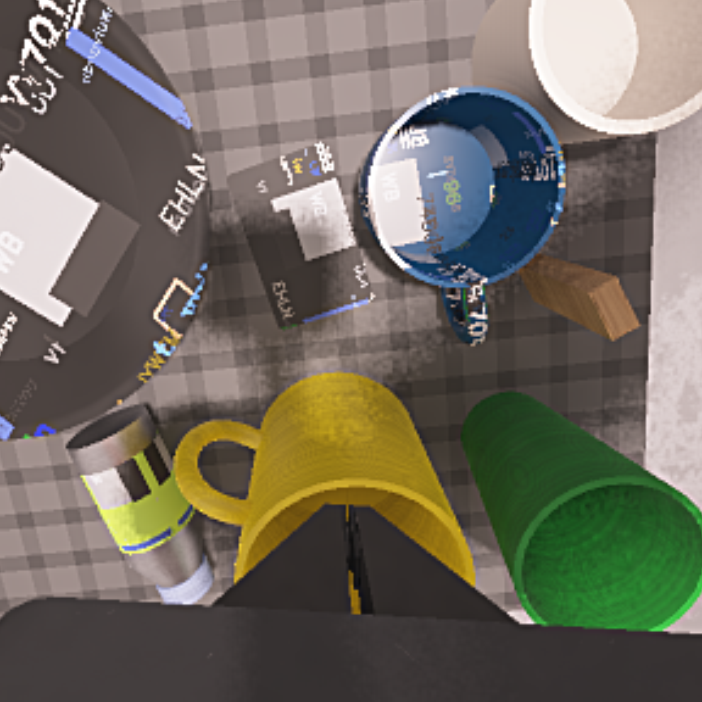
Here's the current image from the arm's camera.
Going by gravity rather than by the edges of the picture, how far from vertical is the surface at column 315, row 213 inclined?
approximately 90°
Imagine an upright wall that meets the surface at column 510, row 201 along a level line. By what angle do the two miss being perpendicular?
approximately 87°
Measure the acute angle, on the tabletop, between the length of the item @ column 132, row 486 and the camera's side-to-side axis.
approximately 70°
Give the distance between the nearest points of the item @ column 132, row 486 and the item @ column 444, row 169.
approximately 0.148 m
